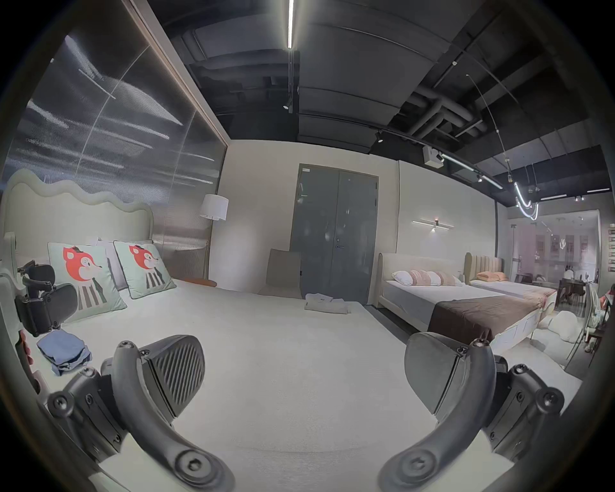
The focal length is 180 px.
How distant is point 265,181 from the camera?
2896mm

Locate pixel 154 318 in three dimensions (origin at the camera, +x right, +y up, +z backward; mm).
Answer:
(-717, -337, -614)

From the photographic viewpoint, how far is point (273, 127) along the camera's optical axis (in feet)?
9.521

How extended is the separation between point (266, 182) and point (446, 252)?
3810 millimetres

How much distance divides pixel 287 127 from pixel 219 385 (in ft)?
11.998

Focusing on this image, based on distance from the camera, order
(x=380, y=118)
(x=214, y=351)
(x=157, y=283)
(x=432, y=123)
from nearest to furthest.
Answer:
(x=214, y=351) < (x=157, y=283) < (x=380, y=118) < (x=432, y=123)

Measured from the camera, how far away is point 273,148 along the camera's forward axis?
9.535 feet

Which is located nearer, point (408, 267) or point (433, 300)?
point (433, 300)

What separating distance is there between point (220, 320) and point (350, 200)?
276.1 centimetres

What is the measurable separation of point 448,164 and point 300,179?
3.557 metres

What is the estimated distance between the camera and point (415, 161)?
3112 millimetres

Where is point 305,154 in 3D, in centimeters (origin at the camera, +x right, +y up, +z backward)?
(-4.4, 162.7, -294.4)

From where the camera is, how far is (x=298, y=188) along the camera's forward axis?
2.939m

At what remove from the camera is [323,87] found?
1590mm

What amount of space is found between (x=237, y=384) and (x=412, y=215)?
357.0cm

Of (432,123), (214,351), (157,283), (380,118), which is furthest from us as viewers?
(432,123)

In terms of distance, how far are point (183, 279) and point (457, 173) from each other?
18.378 ft

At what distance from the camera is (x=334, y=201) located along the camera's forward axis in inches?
117.55

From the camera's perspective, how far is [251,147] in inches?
113.47

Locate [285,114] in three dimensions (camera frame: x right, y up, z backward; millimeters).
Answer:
(-425, 2567, -2903)

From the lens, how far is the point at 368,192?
302.9 centimetres

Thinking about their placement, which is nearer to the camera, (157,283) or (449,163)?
(157,283)

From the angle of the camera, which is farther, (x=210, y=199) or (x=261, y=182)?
(x=261, y=182)
